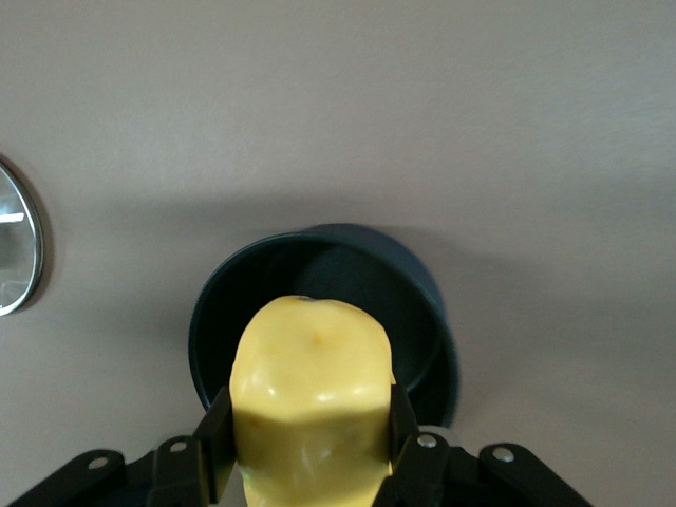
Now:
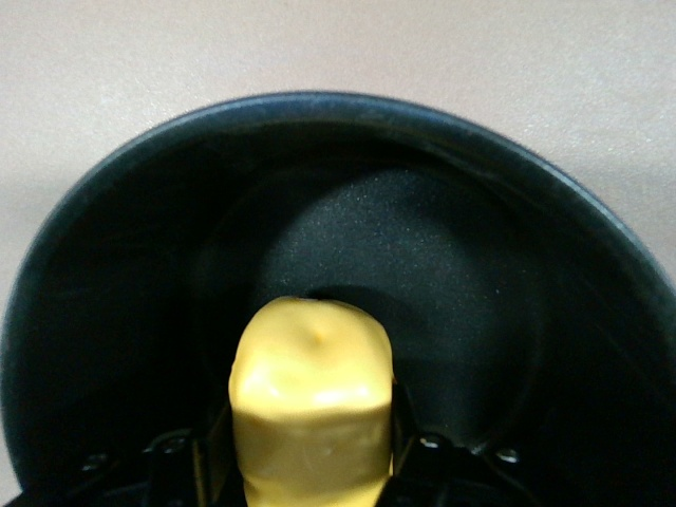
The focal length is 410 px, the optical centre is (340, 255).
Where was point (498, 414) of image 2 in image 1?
[419, 363]
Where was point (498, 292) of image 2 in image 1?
[414, 296]
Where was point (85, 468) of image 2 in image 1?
on the gripper
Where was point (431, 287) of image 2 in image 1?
[380, 294]
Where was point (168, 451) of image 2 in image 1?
on the gripper
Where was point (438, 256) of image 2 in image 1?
[382, 278]
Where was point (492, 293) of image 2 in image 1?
[411, 297]
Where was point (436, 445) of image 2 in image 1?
on the gripper
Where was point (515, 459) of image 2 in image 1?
on the gripper
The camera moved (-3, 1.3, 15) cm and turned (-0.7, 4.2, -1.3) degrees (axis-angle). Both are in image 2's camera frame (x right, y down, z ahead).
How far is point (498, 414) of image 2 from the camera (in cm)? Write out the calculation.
Match in image 1: (419, 363)
Lens distortion: small
Corrected for the turn = (419, 363) rotated by (0.7, -4.2, 1.3) degrees = (386, 358)
Shift in x = 386 - 498 = -112 px
Pixels from centre = 386 - 340 = 46 px
Depth = (focal length · move right - pixels from centre · move ahead) / shift = (410 · (-3) - 46 · 15) / (-112) = (-1230 - 690) / (-112) = -1920 / (-112) = 17.1 cm
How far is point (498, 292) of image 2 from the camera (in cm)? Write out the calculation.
Match in image 1: (414, 296)
Lens distortion: small
Corrected for the turn = (414, 296) rotated by (0.7, -4.2, 1.3) degrees = (382, 292)
Shift in x = 382 - 498 = -116 px
Pixels from centre = 382 - 340 = 42 px
Depth = (focal length · move right - pixels from centre · move ahead) / shift = (410 · (-3) - 42 · 15) / (-116) = (-1230 - 630) / (-116) = -1860 / (-116) = 16.0 cm
